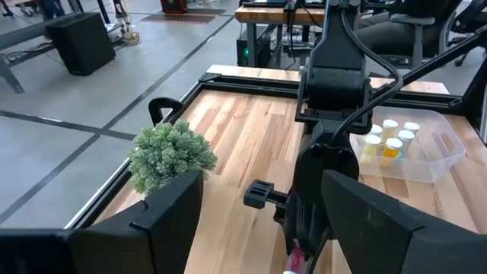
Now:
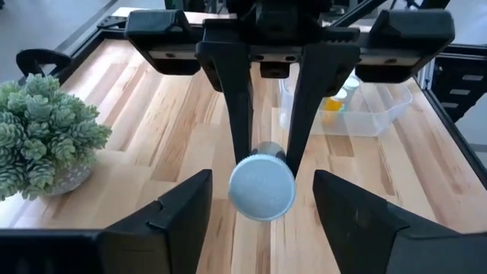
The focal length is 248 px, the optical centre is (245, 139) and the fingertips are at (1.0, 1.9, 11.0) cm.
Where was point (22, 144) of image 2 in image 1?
[176, 162]
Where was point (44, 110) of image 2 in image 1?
[187, 142]
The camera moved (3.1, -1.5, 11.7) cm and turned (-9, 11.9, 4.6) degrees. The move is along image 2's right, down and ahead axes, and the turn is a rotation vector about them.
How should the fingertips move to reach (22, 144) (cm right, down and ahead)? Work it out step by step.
Match in image 1: (176, 162)
Lens distortion: small
Corrected for the turn = (176, 162) rotated by (9, -11.9, -4.6) degrees = (117, 131)
Parallax in x = 117 - 22 = 95 px
Pixels from centre = 117 - 245 = -128 px
Depth = (focal length * move right - pixels from centre * move ahead) / parallax = (248 * 3.1 - (-128) * 11.7) / 95 = (768.8 - (-1497.6)) / 95 = 2266.4 / 95 = 23.9 cm
Right of the camera ~ -21.8 cm
Down from the camera ~ 0.6 cm
Offset = (right, down, depth) - fingertips = (-21.8, 0.6, 23.9) - (1.0, 1.9, 11.0) = (-22.8, -1.3, 12.9) cm
If I closed now, would that point be between the fingertips? no
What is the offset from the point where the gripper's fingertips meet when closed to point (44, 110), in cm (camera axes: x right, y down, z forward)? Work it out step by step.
Match in image 1: (187, 142)
Lens distortion: small
Corrected for the turn = (187, 142) rotated by (9, -11.9, -4.6) degrees = (127, 109)
Parallax in x = 127 - 44 = 83 px
Pixels from centre = 127 - 245 = -118 px
Depth = (focal length * move right - pixels from centre * move ahead) / parallax = (248 * 3.1 - (-118) * 11.7) / 83 = (768.8 - (-1380.6)) / 83 = 2149.4 / 83 = 25.9 cm
Right of the camera ~ -21.3 cm
Down from the camera ~ -3.0 cm
Offset = (right, down, depth) - fingertips = (-21.3, -3.0, 25.9) - (1.0, 1.9, 11.0) = (-22.3, -4.9, 14.9) cm
If I closed now, would that point be between the fingertips? no
